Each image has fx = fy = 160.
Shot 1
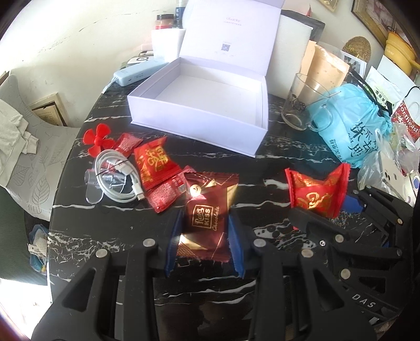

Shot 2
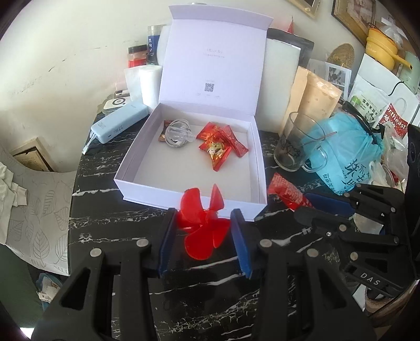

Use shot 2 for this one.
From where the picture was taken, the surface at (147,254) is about 7 cm away.
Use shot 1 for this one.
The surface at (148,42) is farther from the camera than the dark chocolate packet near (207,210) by 29 cm.
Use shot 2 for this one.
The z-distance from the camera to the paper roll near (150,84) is 33 cm.
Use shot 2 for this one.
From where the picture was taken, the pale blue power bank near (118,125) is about 33 cm away.
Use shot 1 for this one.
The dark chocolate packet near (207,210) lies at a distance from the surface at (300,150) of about 26 cm.
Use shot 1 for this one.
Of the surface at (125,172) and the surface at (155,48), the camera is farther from the surface at (155,48).
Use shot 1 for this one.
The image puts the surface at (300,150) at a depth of 28 cm.
